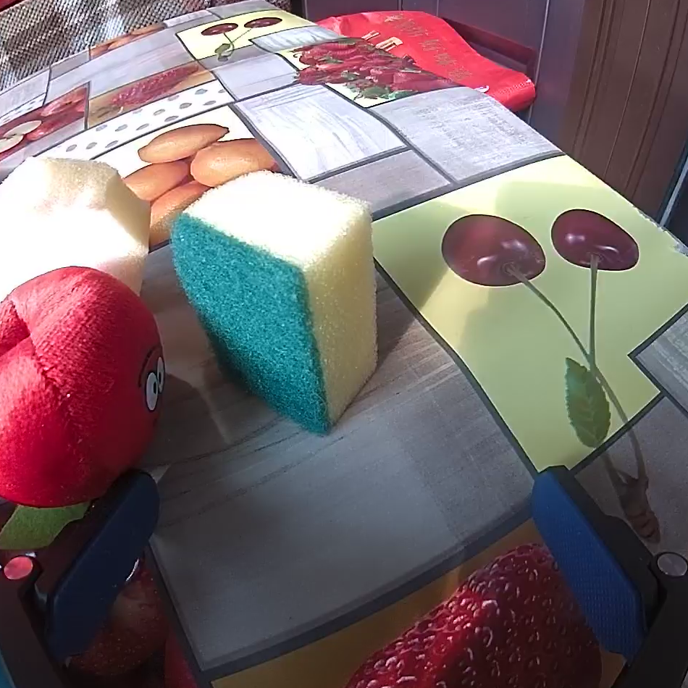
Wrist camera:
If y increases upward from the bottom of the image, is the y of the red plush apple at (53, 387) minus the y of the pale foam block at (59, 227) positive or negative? negative
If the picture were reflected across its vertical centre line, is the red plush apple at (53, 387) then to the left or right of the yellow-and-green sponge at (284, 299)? right
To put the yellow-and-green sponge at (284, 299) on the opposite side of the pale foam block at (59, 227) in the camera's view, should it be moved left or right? left
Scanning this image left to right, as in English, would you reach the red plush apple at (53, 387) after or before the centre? before
